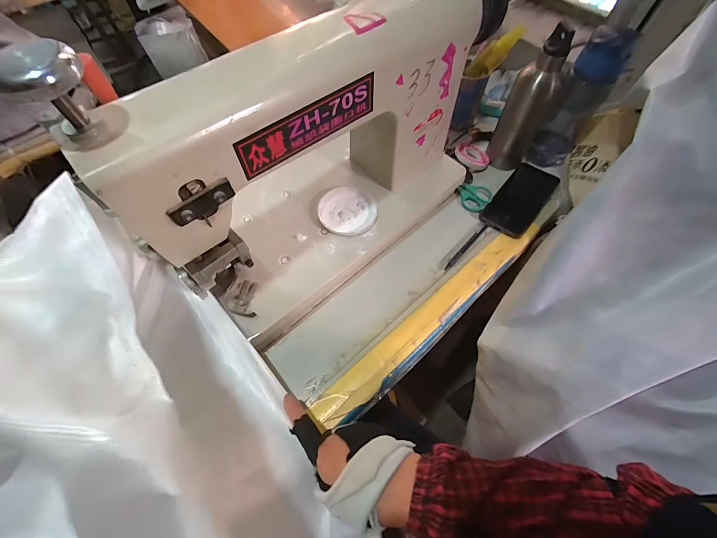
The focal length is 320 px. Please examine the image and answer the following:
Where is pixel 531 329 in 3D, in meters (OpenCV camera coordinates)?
(0.314, 0.110, 0.586)

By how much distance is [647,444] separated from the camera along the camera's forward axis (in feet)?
1.80

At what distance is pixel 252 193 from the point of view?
1.714ft

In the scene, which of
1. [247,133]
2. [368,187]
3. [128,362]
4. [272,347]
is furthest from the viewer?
[368,187]

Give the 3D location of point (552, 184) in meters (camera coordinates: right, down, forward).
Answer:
(0.373, -0.162, 0.619)

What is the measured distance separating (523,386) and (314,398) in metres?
0.41

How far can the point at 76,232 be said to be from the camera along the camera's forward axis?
30.4cm

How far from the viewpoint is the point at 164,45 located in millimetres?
1223

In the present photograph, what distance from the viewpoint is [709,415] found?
1.603ft

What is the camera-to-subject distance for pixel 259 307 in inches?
17.22

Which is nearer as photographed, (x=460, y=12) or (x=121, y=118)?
(x=121, y=118)

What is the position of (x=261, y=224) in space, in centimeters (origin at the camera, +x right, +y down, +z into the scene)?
(-15.1, -6.9, 50.1)

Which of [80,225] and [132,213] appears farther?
[80,225]

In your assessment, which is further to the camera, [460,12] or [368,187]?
[368,187]

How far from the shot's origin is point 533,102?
0.52m

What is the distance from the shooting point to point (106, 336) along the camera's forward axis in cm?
25.5

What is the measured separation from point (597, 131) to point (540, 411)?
509 mm

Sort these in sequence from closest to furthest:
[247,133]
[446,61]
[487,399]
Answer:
[247,133] < [446,61] < [487,399]

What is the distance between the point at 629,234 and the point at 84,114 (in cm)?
71.4

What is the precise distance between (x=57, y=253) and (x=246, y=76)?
0.23 m

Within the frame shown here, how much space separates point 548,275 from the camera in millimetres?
550

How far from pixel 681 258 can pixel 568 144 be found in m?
0.27

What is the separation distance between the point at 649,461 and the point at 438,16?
0.75m
